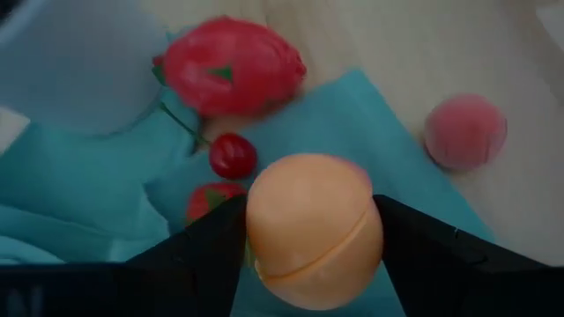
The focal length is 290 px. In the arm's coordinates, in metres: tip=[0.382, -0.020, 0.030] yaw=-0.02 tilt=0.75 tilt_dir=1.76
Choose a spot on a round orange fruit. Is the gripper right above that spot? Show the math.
Round orange fruit: pixel (314, 231)
Where the gripper would land: (310, 211)
Offset right in the picture ~ 0.003 m
Offset up in the picture ~ -0.011 m
Picture right, in the arm's axes = (cos(yaw), sin(yaw)) = (cos(-0.02), sin(-0.02)) = (1.000, -0.020)
Picture up, in the arm's axes = (-sin(yaw), cos(yaw)) = (0.020, 1.000)
Move = offset right * picture right + offset up * picture up = 0.003 * (1.000, -0.020) + (-0.011) * (0.020, 1.000) = (0.003, -0.011) m
Target = tip + move = (0.382, -0.020) + (0.003, -0.011) = (0.385, -0.031) m
Length of the move = sqrt(0.003**2 + (-0.011)**2) = 0.011 m
Lined up (within 0.02 m)? 0.011 < 0.02, so yes
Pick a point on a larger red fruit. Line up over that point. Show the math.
Larger red fruit: pixel (231, 65)
Where the gripper would land: (310, 211)
Offset right in the picture ~ -0.031 m
Offset up in the picture ~ 0.063 m
Picture right, in the arm's axes = (cos(yaw), sin(yaw)) = (cos(-0.02), sin(-0.02)) = (1.000, -0.020)
Picture up, in the arm's axes = (-sin(yaw), cos(yaw)) = (0.020, 1.000)
Move = offset right * picture right + offset up * picture up = -0.031 * (1.000, -0.020) + 0.063 * (0.020, 1.000) = (-0.030, 0.064) m
Target = tip + move = (0.382, -0.020) + (-0.030, 0.064) = (0.352, 0.044) m
Length of the move = sqrt((-0.030)**2 + 0.064**2) = 0.071 m
Lined up before moving (within 0.02 m)? 0.071 >= 0.02, so no
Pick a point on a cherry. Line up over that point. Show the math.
Cherry: pixel (233, 156)
Where the gripper would land: (310, 211)
Offset right in the picture ~ -0.038 m
Offset up in the picture ~ 0.030 m
Picture right, in the arm's axes = (cos(yaw), sin(yaw)) = (cos(-0.02), sin(-0.02)) = (1.000, -0.020)
Picture up, in the arm's axes = (-sin(yaw), cos(yaw)) = (0.020, 1.000)
Move = offset right * picture right + offset up * picture up = -0.038 * (1.000, -0.020) + 0.030 * (0.020, 1.000) = (-0.037, 0.031) m
Target = tip + move = (0.382, -0.020) + (-0.037, 0.031) = (0.345, 0.011) m
Length of the move = sqrt((-0.037)**2 + 0.031**2) = 0.048 m
Lined up before moving (within 0.02 m)? 0.048 >= 0.02, so no
